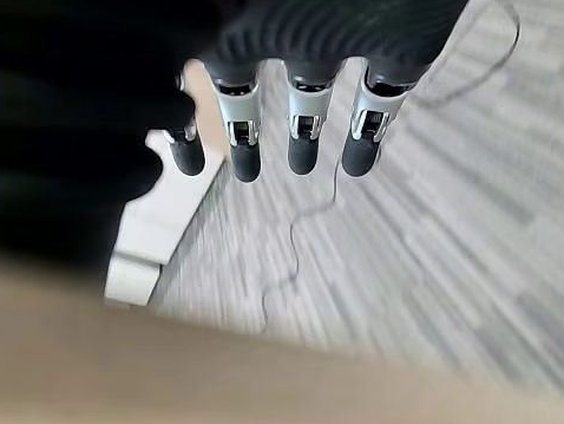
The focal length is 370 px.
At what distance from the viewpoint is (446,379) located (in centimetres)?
7.7

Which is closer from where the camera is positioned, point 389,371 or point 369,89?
point 389,371

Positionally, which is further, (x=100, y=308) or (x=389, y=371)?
(x=389, y=371)

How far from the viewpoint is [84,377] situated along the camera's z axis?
0.165 feet

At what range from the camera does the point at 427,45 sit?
0.07m

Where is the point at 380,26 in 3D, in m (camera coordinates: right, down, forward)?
(0.014, -0.027, 0.062)

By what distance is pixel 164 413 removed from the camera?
0.167 feet

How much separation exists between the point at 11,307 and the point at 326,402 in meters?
0.05

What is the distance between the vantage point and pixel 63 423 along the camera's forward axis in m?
0.05

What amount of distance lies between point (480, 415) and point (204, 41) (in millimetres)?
87

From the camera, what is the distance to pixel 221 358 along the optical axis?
0.196 ft

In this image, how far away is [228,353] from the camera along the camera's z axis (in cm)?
6.0

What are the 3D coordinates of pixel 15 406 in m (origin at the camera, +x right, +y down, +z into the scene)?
(-0.038, 0.027, 0.046)

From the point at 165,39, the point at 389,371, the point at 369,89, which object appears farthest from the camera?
the point at 369,89

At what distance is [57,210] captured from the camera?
0.04m

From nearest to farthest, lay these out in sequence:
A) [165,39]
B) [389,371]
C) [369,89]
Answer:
[165,39] → [389,371] → [369,89]

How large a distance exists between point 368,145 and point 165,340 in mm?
124

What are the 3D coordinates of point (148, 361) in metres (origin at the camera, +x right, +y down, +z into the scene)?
(-0.019, 0.021, 0.050)

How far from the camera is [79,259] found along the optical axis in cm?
5.0

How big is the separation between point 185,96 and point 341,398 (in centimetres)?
5.5

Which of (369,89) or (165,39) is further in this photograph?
(369,89)

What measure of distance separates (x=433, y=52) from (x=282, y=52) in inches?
1.14
